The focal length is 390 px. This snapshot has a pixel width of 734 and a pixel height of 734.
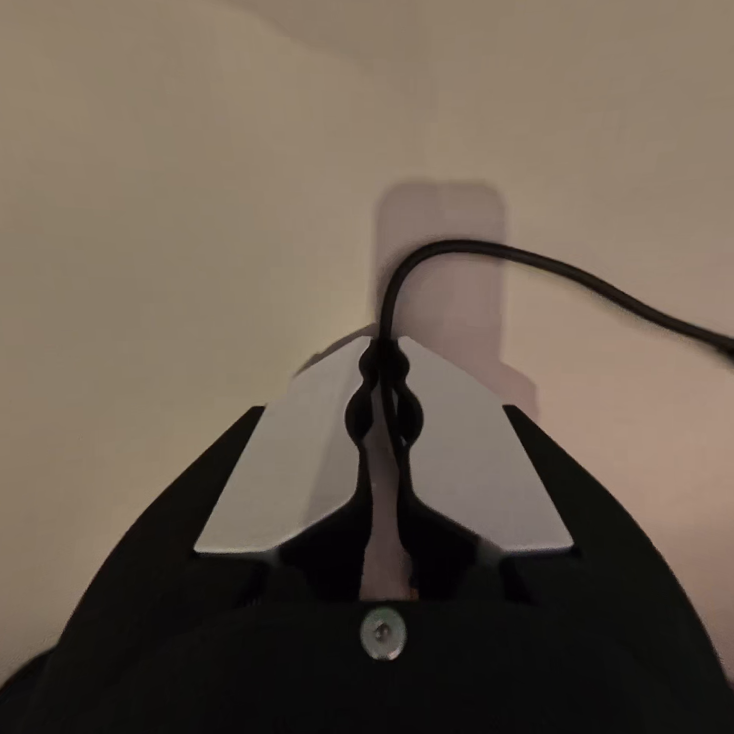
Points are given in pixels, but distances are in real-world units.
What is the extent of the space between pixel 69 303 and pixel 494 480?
17.2 cm

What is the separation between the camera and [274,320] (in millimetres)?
153

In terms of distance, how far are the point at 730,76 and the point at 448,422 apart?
0.163 metres

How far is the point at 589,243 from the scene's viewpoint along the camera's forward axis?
0.452ft

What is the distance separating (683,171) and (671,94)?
0.088 feet

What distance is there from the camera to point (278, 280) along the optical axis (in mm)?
151

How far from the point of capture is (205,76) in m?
0.145

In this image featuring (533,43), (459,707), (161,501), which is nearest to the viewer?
(459,707)

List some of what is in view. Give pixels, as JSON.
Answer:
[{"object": "black USB-C cable", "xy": [555, 267]}]

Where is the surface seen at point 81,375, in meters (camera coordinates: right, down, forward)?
(-0.114, 0.003, 0.162)

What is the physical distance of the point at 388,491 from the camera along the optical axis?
6.10 inches

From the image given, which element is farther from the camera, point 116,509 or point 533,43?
point 116,509

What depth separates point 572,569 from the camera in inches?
2.35

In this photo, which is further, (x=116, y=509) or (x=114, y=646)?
(x=116, y=509)

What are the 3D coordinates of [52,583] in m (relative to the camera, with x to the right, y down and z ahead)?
(-0.132, 0.092, 0.172)

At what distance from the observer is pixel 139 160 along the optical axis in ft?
0.495

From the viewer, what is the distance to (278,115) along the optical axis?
14.4 cm

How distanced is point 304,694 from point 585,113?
17.8 centimetres
